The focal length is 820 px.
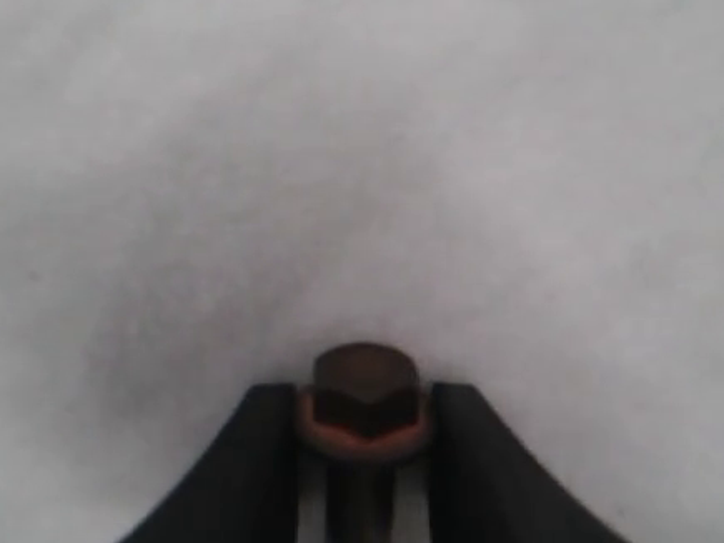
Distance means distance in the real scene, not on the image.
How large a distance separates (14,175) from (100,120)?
0.045 ft

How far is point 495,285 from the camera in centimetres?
11.8

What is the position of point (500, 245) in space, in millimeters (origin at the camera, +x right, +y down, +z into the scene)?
(20, -4, 116)

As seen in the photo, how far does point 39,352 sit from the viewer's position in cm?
11.6

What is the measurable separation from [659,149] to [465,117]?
0.028 meters

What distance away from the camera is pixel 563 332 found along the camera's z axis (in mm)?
121

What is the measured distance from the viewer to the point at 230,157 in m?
0.110

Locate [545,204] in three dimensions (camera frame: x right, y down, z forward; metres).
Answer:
(0.026, -0.009, 0.115)

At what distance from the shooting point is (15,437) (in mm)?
119

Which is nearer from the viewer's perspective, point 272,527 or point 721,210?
point 272,527

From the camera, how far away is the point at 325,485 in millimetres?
125

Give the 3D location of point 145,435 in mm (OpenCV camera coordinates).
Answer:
(-31, 24, 121)

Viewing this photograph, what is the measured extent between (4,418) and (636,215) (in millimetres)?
94

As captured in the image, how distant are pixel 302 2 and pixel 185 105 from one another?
20 millimetres

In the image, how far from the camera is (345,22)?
105mm

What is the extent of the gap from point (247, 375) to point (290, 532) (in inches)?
0.89

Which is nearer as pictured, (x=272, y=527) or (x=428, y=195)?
(x=272, y=527)

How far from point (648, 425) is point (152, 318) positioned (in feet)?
0.248

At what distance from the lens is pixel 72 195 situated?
110mm

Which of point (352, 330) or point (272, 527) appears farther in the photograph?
point (352, 330)

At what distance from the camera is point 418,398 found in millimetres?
109
